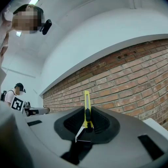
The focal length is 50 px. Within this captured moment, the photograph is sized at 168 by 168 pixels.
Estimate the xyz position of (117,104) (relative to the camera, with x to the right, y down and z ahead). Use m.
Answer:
(0.280, 0.172, 0.340)

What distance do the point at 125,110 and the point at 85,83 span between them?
1.552 ft

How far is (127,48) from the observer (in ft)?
1.126

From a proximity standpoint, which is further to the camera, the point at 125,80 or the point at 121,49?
the point at 121,49

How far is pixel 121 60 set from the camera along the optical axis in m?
0.380

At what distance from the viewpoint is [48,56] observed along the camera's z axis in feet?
5.301

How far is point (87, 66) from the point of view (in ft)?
1.968

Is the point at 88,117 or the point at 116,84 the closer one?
the point at 88,117

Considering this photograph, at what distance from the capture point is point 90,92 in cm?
51.3

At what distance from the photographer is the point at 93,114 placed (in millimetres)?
97

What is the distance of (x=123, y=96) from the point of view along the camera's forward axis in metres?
0.328

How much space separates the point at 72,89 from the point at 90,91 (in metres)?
0.265

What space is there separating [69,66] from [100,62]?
1.220 ft

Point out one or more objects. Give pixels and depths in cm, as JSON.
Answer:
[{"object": "knife", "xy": [87, 106], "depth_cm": 11.3}]

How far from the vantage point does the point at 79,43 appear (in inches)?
22.99

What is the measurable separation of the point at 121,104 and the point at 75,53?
2.452 ft

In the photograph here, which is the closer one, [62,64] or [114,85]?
[114,85]

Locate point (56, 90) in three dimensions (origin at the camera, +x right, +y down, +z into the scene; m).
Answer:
(-0.556, 0.130, 0.943)
